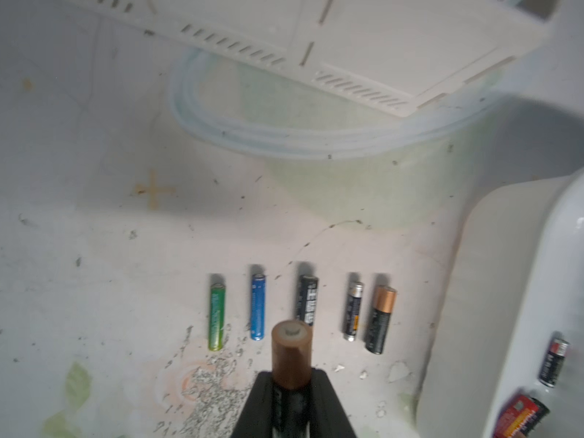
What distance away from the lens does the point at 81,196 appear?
0.506 feet

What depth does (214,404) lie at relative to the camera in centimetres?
18.0

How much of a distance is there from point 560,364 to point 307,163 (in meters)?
0.280

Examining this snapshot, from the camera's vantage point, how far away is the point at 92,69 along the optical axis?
0.150 meters

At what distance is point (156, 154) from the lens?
0.160 metres

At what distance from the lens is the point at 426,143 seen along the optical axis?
0.192m

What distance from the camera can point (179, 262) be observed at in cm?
16.8

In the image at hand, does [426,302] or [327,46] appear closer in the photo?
[327,46]

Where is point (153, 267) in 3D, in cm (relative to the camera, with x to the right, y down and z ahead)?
(-9.4, 3.1, 16.5)

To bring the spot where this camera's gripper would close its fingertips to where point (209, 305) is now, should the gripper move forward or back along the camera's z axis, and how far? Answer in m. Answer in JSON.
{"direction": "forward", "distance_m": 0.081}

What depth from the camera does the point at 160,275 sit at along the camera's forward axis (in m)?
0.167

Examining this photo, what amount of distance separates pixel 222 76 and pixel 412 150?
145mm

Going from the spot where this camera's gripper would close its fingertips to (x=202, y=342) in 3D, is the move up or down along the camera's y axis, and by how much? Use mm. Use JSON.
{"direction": "down", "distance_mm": 29}

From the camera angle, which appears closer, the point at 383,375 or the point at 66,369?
the point at 66,369

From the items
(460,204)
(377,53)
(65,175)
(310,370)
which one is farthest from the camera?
(460,204)

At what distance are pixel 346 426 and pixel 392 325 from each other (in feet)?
0.517

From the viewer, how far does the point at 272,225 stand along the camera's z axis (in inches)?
6.97

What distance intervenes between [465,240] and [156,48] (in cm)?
24.8

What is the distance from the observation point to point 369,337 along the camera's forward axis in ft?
0.621

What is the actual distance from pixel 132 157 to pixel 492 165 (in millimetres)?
267

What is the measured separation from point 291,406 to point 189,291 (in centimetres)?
11.8

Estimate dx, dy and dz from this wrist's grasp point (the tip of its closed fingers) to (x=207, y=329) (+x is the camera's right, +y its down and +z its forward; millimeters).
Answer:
(-61, 19, 82)

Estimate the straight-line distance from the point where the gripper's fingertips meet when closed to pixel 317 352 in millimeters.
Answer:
110

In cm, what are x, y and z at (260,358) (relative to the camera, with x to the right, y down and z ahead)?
(-2.4, 10.1, 18.3)

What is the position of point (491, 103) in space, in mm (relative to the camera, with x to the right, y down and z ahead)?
(156, -84, 197)

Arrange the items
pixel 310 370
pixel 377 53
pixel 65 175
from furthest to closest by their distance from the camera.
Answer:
pixel 65 175, pixel 377 53, pixel 310 370
